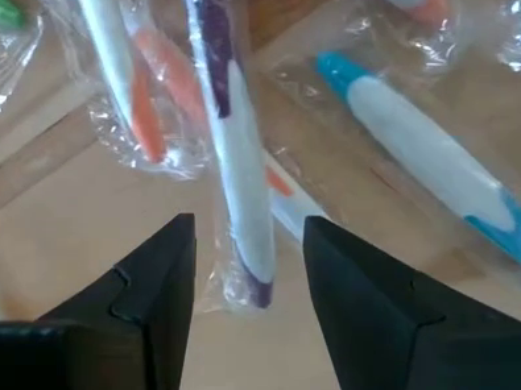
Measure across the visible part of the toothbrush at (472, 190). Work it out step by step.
True size ≈ 1.5 cm
Edges: (453, 211), (489, 173)
Apparent size = √((489 − 453)² + (211 − 173)²) = 52 px
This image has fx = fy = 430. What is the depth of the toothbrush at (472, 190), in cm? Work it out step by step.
Depth = focal length × true size ÷ apparent size = 430 × 1.5 ÷ 52 = 12.4 cm
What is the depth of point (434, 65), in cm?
11.3
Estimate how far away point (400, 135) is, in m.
0.120
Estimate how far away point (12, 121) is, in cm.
13.0
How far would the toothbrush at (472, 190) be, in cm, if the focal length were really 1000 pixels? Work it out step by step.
Depth = focal length × true size ÷ apparent size = 1000 × 1.5 ÷ 52 = 28.8 cm
